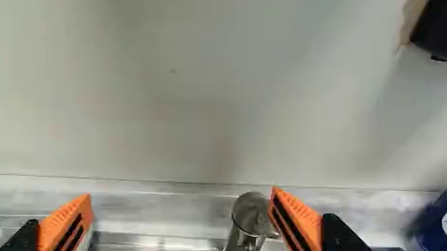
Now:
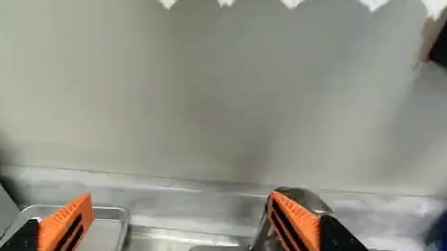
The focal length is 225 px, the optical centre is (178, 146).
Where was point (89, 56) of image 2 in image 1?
[21, 46]
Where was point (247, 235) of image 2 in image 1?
[222, 238]
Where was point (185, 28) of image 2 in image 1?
[129, 9]
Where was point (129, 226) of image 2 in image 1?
[94, 233]
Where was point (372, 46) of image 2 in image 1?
[347, 28]
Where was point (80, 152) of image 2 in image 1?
[32, 156]
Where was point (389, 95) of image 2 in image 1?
[366, 85]
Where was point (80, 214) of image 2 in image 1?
on the gripper
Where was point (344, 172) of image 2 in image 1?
[320, 168]
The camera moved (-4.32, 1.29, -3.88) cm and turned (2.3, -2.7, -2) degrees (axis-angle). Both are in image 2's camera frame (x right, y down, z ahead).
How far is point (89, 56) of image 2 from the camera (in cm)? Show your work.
Match in image 1: (21, 46)
Lens distortion: small
With the camera's turn undone = (21, 46) rotated by (-2.3, 2.7, 2) degrees = (42, 54)
Parallax in x = 42 − 89 = -47 px
Pixels from centre = 42 − 178 = -136 px
Depth = (focal length × move right − pixels from centre × move ahead) ÷ parallax = (225 × (-4.32) − (-136) × (-3.88)) ÷ (-47) = (-972 − 527.68) ÷ (-47) = -1499.68 ÷ (-47) = 31.9 cm
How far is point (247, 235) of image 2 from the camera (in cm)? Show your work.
Match in image 1: (222, 238)
Lens distortion: small
With the camera's turn undone = (222, 238) rotated by (-2.3, 2.7, 2) degrees = (230, 251)
Parallax in x = 230 − 247 = -17 px
Pixels from centre = 230 − 178 = 52 px
Depth = (focal length × move right − pixels from centre × move ahead) ÷ parallax = (225 × (-4.32) − 52 × (-3.88)) ÷ (-17) = (-972 − (-201.76)) ÷ (-17) = -770.24 ÷ (-17) = 45.3 cm
